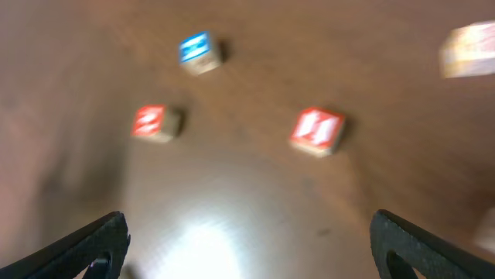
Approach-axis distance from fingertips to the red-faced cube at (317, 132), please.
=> about 0.116 meters
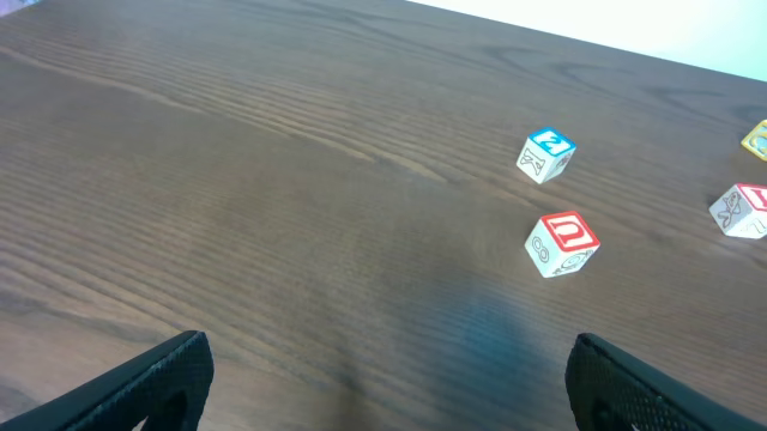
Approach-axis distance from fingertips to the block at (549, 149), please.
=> about 0.229 meters
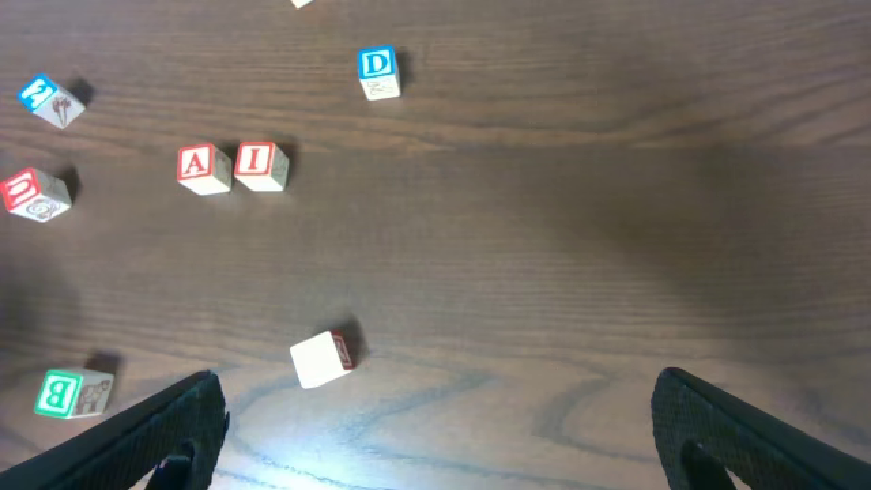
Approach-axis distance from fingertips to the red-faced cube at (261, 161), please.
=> about 0.272 meters
